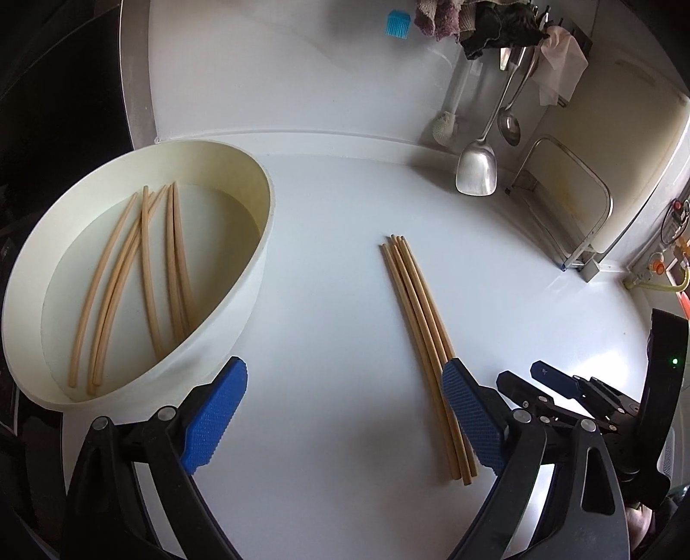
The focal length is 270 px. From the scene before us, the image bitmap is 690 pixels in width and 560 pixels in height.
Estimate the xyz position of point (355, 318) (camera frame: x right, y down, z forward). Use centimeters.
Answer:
(0.9, 2.6, 22.5)

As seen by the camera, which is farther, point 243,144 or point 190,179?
point 243,144

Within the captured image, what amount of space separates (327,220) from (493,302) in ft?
0.70

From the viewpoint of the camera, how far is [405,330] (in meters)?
0.23

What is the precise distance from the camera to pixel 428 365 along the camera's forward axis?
0.21 m

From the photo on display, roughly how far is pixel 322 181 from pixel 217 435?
33.3 centimetres

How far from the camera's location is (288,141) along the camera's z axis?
359 mm

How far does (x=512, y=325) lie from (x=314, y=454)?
0.24 metres

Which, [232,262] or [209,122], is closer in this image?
[232,262]

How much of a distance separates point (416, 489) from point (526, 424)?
13.2 centimetres

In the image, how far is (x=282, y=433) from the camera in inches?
6.24

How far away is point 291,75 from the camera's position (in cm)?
28.1

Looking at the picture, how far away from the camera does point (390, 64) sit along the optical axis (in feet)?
0.92

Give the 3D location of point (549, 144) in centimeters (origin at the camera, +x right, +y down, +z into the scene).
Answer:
(37.7, -26.6, 32.4)

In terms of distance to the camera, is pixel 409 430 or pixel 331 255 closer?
pixel 409 430

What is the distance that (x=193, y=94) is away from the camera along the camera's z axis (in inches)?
10.35

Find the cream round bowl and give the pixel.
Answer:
(235, 327)

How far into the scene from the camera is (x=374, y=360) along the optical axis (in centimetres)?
20.4

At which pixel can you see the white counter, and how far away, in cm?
(337, 280), 24.6 cm
